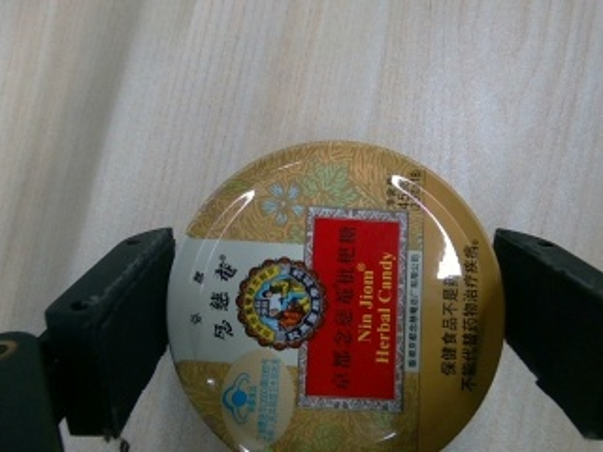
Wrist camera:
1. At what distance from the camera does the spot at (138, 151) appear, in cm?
11.0
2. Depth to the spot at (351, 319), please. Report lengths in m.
0.084
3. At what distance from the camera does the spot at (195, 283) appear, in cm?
7.3
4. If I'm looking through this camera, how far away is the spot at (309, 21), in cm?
11.6
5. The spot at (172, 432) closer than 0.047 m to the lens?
no
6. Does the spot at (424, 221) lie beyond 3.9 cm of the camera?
yes
